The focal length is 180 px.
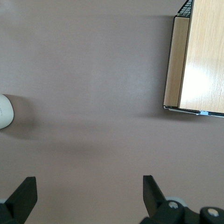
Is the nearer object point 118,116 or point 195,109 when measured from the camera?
point 195,109

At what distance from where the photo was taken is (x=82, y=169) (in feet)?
2.114

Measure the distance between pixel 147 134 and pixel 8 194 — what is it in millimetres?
568

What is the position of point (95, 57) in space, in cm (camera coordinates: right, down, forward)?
(-5.7, -18.5, 61.1)

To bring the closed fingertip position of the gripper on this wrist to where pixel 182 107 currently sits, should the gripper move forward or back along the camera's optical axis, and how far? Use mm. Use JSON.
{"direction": "forward", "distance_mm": 302}

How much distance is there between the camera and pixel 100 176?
645mm

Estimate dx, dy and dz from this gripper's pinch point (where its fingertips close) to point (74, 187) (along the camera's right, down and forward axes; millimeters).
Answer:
(-118, 223, 496)

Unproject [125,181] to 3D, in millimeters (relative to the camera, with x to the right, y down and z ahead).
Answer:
(47, 250, 646)

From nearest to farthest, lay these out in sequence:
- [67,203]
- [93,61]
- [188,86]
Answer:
[188,86] → [93,61] → [67,203]

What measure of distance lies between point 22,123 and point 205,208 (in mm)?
656

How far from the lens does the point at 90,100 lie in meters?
0.623

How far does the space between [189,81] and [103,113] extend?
0.292 metres

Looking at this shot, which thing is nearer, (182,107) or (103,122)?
(182,107)

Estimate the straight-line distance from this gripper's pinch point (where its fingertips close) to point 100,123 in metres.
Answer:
0.476

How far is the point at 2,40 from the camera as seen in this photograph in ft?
1.999

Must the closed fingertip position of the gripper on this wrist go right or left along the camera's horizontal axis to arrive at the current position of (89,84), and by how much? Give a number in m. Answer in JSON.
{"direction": "left", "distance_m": 0.059}

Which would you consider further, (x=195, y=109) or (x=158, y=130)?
(x=158, y=130)

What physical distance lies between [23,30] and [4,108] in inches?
11.01

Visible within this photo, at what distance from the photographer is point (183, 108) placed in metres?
0.465

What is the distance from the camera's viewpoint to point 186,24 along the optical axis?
1.874 ft

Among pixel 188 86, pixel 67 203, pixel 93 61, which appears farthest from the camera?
pixel 67 203

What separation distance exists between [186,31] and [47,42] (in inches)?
17.99

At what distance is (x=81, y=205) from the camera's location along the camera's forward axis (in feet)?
2.150

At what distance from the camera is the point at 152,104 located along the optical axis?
62.2 cm

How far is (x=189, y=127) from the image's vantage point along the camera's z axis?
62.7cm

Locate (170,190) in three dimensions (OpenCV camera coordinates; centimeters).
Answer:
(20.6, 28.0, 64.6)

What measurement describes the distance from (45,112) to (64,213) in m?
0.384
